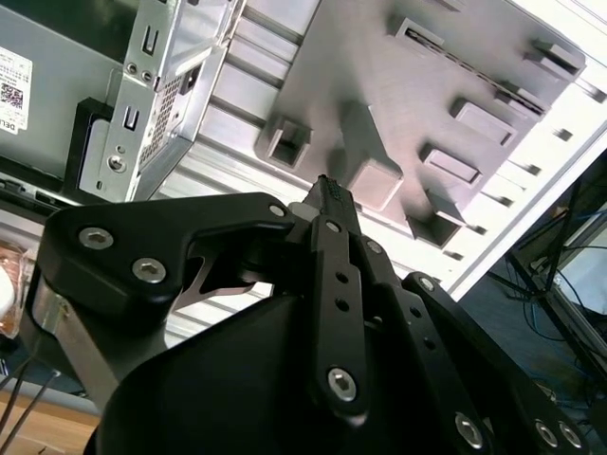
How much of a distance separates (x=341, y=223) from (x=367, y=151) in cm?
10.5

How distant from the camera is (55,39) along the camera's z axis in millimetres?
172

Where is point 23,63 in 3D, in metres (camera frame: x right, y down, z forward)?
(-0.133, -0.077, 0.177)

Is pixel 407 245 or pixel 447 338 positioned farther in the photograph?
pixel 407 245

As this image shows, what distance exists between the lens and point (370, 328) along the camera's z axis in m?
0.096

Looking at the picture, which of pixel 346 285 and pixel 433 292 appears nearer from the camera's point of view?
pixel 346 285

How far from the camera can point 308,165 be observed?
0.366m

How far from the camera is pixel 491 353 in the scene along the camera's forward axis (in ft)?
0.329

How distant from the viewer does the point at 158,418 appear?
54 millimetres

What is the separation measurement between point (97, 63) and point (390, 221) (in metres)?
0.306

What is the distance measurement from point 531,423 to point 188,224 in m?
0.090

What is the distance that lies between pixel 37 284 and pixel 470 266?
43.6 centimetres

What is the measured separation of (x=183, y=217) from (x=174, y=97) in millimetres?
210

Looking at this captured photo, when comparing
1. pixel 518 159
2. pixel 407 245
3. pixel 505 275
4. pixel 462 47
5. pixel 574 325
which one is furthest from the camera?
pixel 505 275

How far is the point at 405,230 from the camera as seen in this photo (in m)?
0.409

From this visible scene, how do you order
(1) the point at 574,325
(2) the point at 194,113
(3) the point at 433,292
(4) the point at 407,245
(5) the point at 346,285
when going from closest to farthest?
(5) the point at 346,285, (3) the point at 433,292, (2) the point at 194,113, (4) the point at 407,245, (1) the point at 574,325

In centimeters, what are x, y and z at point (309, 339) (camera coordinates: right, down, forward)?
(0.1, 2.3, 7.4)

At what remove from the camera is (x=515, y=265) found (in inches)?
47.94

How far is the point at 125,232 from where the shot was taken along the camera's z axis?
8.2cm

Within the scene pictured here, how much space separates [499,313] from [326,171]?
1511 millimetres

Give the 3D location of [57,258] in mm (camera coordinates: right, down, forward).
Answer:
(-47, 7, 72)

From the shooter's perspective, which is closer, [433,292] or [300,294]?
[300,294]

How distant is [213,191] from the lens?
0.390 meters
